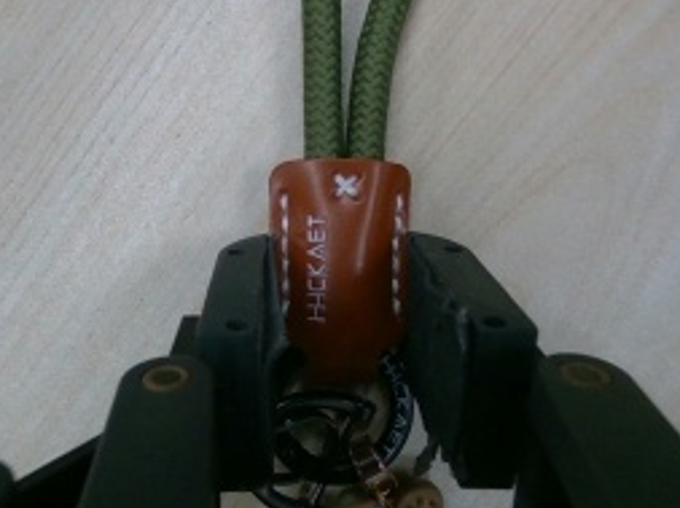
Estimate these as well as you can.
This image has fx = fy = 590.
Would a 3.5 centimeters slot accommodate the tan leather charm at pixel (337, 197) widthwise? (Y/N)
Y
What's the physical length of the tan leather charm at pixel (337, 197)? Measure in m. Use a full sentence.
End to end, the tan leather charm at pixel (337, 197) spans about 0.03 meters.
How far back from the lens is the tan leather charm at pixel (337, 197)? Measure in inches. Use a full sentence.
In this image, the depth of the tan leather charm at pixel (337, 197) is roughly 3 inches.
